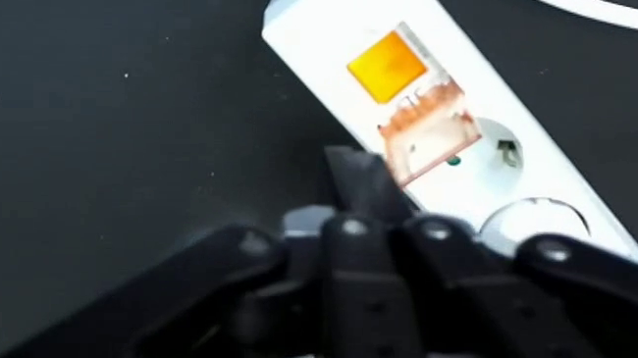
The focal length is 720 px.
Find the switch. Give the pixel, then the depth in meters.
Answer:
(387, 67), 0.251 meters

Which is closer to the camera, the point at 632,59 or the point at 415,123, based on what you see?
the point at 415,123

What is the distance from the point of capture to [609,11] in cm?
27.1

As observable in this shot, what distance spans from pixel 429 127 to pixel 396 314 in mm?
157

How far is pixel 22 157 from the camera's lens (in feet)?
1.03

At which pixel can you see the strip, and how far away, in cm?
[456,82], 25.1 cm

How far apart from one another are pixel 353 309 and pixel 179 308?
0.081 ft

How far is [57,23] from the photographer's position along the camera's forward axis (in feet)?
0.92

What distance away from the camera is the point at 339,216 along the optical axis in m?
0.14

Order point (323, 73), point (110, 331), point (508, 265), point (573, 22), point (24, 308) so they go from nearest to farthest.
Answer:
1. point (110, 331)
2. point (508, 265)
3. point (323, 73)
4. point (573, 22)
5. point (24, 308)

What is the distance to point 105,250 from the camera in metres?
0.34

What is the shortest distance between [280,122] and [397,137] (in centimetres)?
6.4

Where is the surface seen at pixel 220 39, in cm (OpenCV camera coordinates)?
(-4.0, -5.6, 28.3)

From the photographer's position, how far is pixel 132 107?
30.0cm

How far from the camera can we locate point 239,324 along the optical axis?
121 millimetres

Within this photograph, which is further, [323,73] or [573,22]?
[573,22]

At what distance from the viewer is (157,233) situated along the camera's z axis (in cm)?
33.4

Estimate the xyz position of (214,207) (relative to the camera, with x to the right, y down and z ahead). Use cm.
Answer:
(-4.8, 1.3, 32.5)

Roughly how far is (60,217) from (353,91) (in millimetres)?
162
